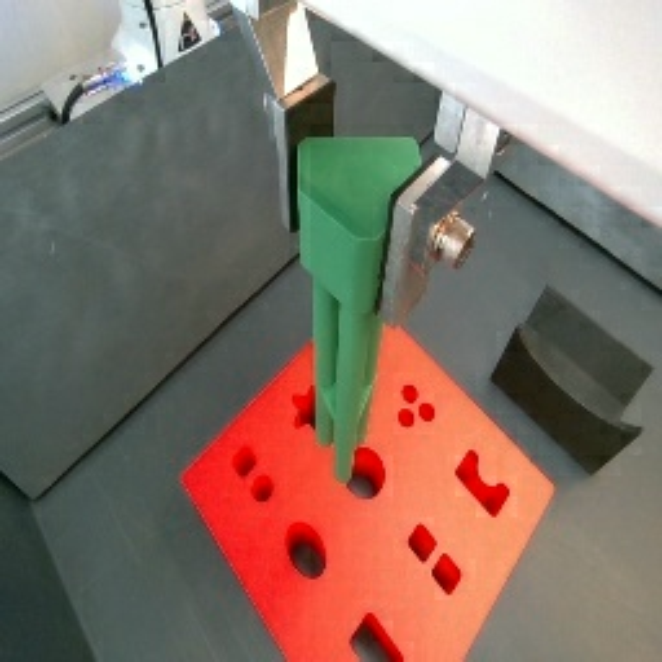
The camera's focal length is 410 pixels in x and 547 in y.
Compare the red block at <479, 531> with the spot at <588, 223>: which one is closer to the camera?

Between the red block at <479, 531> and the spot at <588, 223>, the one more in the foreground is the red block at <479, 531>.

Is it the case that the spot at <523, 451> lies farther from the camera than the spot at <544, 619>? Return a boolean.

True

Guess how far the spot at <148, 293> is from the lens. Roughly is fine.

From where the picture was taken, the spot at <148, 293> is about 0.41 m away.

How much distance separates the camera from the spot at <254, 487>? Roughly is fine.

The spot at <254, 487> sits 0.35 m from the camera.

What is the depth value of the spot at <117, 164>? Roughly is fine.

The estimated depth of the spot at <117, 164> from the camera is 0.38 m.

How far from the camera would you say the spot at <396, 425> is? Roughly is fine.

From where the picture was taken, the spot at <396, 425> is about 0.37 m away.

